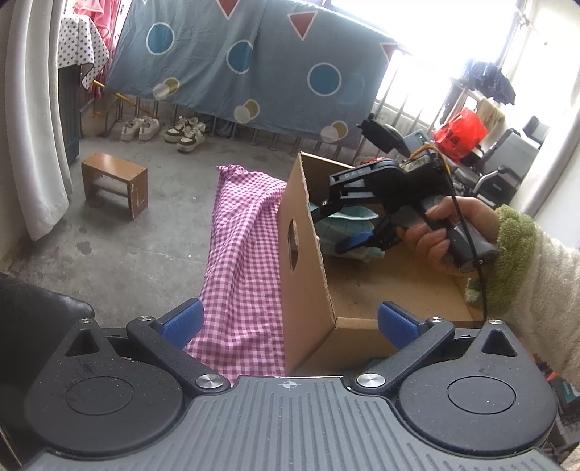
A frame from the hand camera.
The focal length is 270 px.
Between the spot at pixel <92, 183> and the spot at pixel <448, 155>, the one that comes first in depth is the spot at pixel <92, 183>.
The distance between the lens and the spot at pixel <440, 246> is 24 cm.
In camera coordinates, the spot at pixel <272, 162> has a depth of 159 cm.
